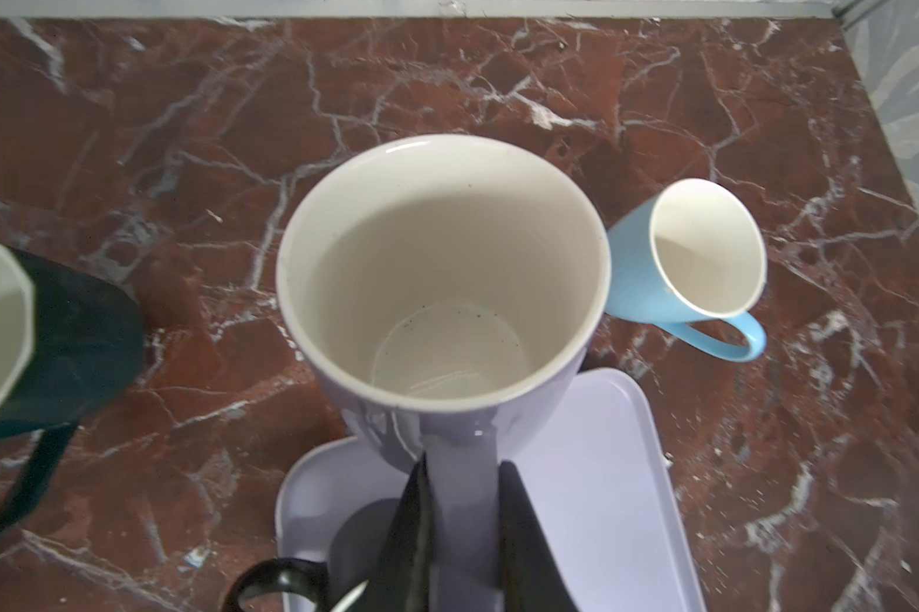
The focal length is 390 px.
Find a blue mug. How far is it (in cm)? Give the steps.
Pixel: (686, 244)
Opposite edges: (685, 341), (690, 179)
Size in pixels = √((690 − 685)² + (341 − 179)²) = 162 px
Actual size ≈ 11.8 cm
Depth = focal length × actual size ÷ size in pixels = 390 × 11.8 ÷ 162 = 28.4 cm
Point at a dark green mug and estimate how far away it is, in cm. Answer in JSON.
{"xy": [58, 361], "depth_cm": 16.6}
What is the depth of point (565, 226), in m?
0.12
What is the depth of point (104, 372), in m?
0.20
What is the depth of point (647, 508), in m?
0.30
